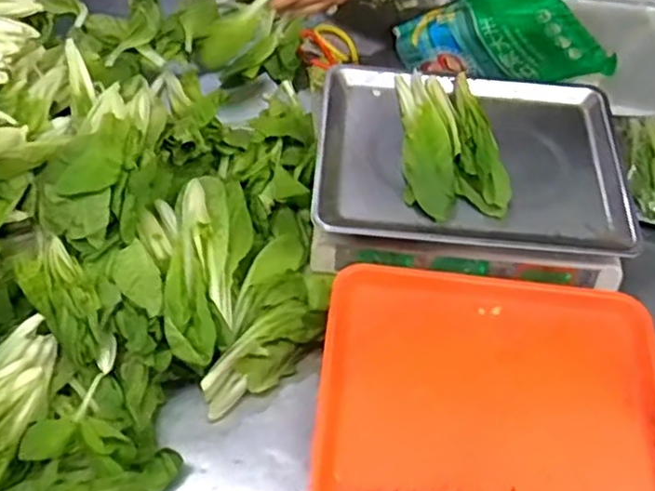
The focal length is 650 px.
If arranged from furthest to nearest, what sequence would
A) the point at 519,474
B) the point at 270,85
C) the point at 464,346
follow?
1. the point at 270,85
2. the point at 464,346
3. the point at 519,474

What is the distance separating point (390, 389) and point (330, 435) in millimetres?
69

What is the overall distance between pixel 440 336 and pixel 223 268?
0.766 ft

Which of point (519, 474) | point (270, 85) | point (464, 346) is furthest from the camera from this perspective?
point (270, 85)

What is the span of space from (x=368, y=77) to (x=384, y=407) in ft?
1.329

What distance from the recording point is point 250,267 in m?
0.723

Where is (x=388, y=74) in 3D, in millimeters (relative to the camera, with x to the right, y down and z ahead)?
(75, -208, 780)

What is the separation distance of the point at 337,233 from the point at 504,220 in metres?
0.180

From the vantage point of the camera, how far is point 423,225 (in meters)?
0.677

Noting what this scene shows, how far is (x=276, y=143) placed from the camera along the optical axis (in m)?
0.814

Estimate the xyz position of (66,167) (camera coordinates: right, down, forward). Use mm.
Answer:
(-259, -78, 650)

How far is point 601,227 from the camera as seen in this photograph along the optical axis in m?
0.684

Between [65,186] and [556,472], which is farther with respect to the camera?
[65,186]

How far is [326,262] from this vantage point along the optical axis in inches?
27.99

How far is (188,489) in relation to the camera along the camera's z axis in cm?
63.1

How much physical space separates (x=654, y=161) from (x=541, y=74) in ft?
0.685

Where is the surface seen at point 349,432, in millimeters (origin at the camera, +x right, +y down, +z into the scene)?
(19, 156, 545)

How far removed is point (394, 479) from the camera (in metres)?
0.529

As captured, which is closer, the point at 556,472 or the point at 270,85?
the point at 556,472

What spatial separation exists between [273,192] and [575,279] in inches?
13.64

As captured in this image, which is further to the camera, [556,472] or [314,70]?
[314,70]

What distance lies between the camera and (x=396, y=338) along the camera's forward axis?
600mm

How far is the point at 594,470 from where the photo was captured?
54.0cm
